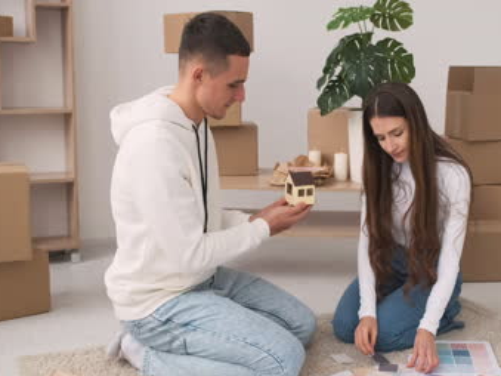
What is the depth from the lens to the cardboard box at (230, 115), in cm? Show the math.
Opposite edges: (208, 120), (242, 120)
True size across the line of sight ≈ 13.6 cm
Size in pixels = 242 - 208 = 34 px
Focal length ≈ 830 px
Depth = focal length * true size / size in pixels = 830 * 13.6 / 34 = 332.0 cm
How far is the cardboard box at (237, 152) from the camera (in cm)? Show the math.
Opposite edges: (244, 122), (244, 176)
True size across the line of sight ≈ 22.0 cm
Size in pixels = 176 - 122 = 54 px
Depth = focal length * true size / size in pixels = 830 * 22.0 / 54 = 338.1 cm
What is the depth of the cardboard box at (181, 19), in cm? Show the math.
Opposite edges: (163, 33), (254, 29)
True size across the line of sight ≈ 35.0 cm
Size in pixels = sqrt((254 - 163)^2 + (33 - 29)^2) = 91 px
Depth = focal length * true size / size in pixels = 830 * 35.0 / 91 = 319.2 cm
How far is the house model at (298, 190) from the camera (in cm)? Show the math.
Opposite edges: (295, 170), (295, 205)
True size across the line of sight ≈ 9.5 cm
Size in pixels = 205 - 170 = 35 px
Depth = focal length * true size / size in pixels = 830 * 9.5 / 35 = 225.3 cm
